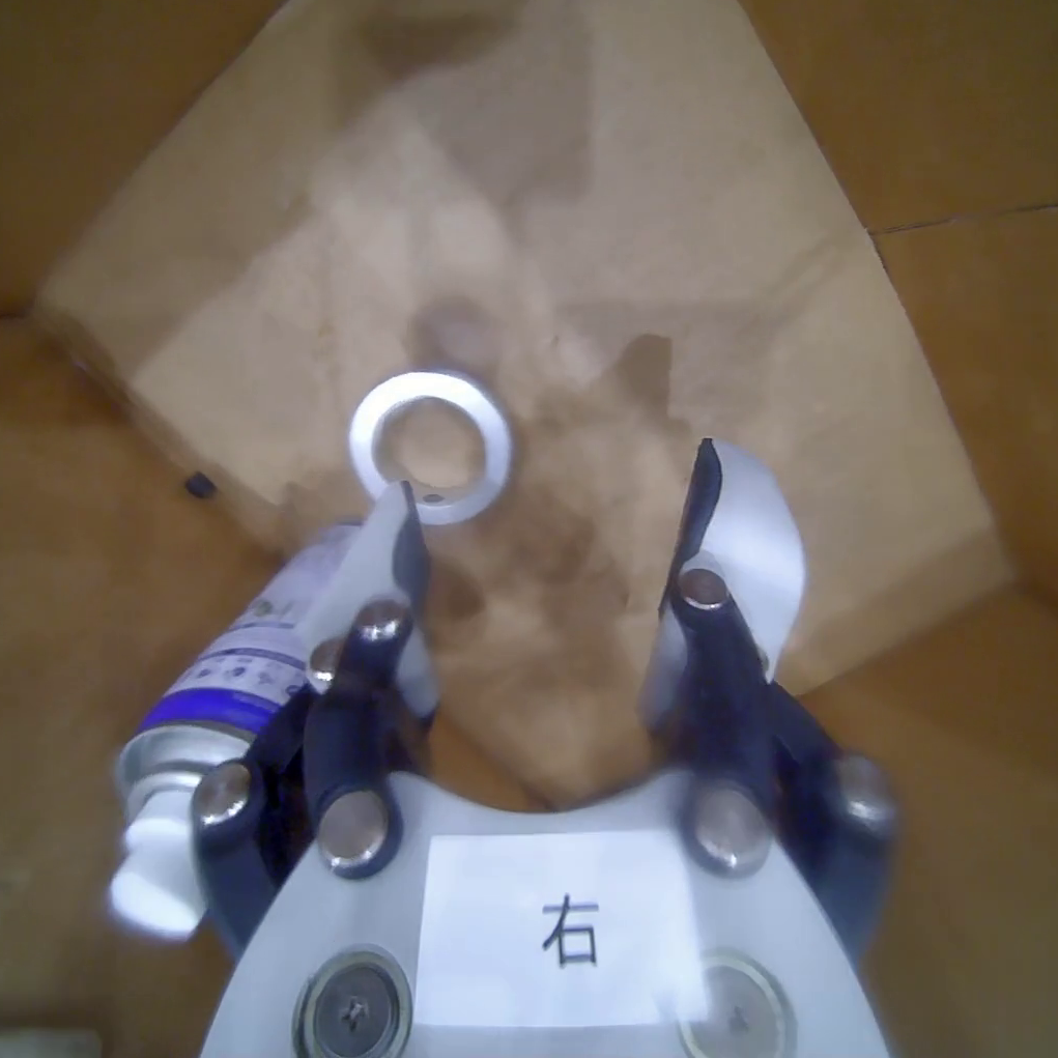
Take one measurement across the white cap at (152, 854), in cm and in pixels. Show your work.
Actual size ≈ 2.4 cm
Edges: (146, 802), (162, 937)
Size in pixels = √((162 - 146)² + (937 - 802)²) = 136 px
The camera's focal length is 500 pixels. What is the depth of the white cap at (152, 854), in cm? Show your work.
Depth = focal length × actual size / size in pixels = 500 × 2.4 / 136 = 8.8 cm
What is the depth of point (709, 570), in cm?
8.2
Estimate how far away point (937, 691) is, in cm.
16.7
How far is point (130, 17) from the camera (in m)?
0.101
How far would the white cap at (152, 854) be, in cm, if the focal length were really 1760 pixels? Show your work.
Depth = focal length × actual size / size in pixels = 1760 × 2.4 / 136 = 31.1 cm
